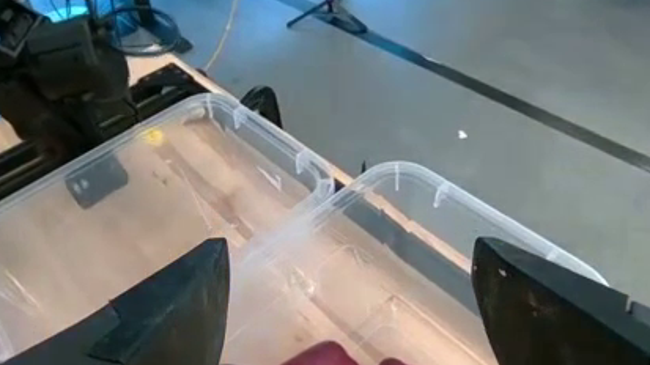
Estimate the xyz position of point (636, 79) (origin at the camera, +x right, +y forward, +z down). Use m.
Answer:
(1.295, 2.128, -0.430)

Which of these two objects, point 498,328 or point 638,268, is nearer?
point 498,328

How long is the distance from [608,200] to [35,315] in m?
1.699

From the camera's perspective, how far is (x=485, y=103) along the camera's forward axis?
209.1 cm

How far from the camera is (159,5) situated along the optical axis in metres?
2.917

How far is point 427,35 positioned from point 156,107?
6.669ft

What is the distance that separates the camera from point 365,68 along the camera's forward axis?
232.1cm

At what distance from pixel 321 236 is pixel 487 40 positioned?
7.076ft

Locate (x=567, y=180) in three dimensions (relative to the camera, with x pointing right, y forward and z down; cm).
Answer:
(82.8, 176.0, -0.9)

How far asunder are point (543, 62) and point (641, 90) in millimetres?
398

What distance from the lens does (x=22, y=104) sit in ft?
1.492

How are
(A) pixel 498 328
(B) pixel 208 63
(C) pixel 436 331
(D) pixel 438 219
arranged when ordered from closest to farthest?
(A) pixel 498 328
(D) pixel 438 219
(C) pixel 436 331
(B) pixel 208 63

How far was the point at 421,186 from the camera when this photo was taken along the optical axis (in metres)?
0.390

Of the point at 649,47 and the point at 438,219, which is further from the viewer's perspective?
the point at 649,47

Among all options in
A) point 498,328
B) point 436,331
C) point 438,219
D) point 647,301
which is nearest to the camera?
point 498,328

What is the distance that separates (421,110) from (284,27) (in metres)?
0.971

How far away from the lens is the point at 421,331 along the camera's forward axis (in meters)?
0.458

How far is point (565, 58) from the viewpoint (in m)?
2.266

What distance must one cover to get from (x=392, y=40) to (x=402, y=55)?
15.2cm

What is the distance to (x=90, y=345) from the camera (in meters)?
0.062

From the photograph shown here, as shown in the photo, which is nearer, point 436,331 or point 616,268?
point 436,331

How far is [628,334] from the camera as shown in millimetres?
66

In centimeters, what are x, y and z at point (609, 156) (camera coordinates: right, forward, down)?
(101.0, 182.3, -9.3)
